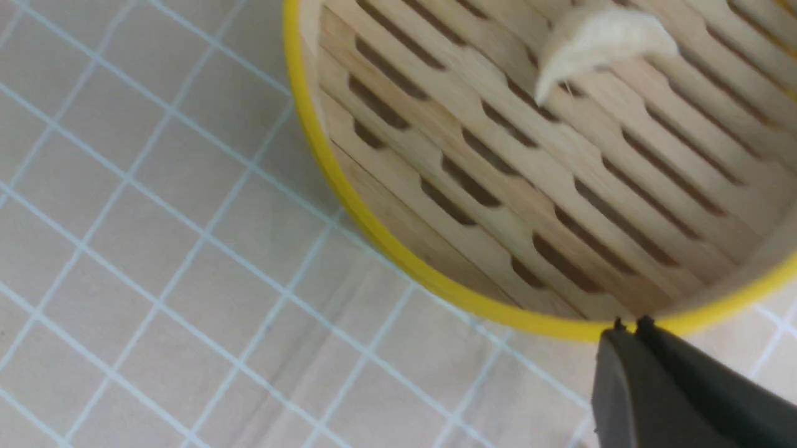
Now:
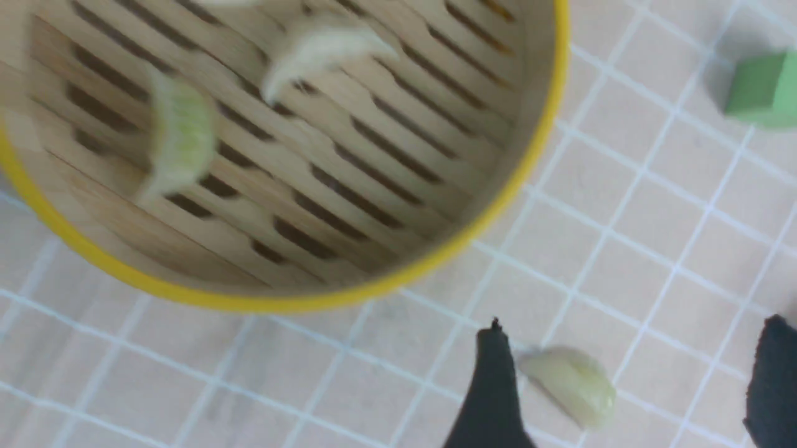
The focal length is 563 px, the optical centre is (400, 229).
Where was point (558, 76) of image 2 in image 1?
out of view
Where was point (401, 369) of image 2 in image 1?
hidden
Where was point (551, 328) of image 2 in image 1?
out of view
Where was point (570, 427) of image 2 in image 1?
out of view
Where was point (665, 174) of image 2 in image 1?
out of view
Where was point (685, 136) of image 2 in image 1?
out of view
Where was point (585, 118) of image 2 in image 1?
out of view
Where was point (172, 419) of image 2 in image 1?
out of view
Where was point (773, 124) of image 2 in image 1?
out of view
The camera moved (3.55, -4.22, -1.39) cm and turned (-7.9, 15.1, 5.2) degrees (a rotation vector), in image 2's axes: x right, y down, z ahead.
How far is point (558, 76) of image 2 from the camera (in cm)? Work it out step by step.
Match in image 1: out of view, so can't triangulate
Depth ≈ 25.5 cm
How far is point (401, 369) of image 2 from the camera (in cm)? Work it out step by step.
Match in image 1: hidden, so can't triangulate
Depth ≈ 28.9 cm
